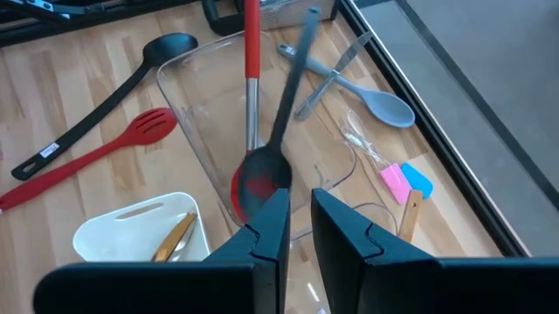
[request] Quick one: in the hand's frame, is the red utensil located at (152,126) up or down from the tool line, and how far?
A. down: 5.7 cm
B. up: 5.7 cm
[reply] A
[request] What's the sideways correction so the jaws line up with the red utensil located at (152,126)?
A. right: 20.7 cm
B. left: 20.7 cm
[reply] B
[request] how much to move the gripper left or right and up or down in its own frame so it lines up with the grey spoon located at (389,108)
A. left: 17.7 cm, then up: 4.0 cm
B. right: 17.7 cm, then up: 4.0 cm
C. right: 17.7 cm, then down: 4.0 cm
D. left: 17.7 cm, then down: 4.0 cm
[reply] C
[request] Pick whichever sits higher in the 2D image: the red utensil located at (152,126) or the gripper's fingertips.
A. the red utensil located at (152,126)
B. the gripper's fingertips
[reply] A
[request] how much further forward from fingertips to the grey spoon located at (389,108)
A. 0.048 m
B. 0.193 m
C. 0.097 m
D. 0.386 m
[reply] D
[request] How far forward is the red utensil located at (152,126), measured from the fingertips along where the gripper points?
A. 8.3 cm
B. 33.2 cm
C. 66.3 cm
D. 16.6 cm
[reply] B
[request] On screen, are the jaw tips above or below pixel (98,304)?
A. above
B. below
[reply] A
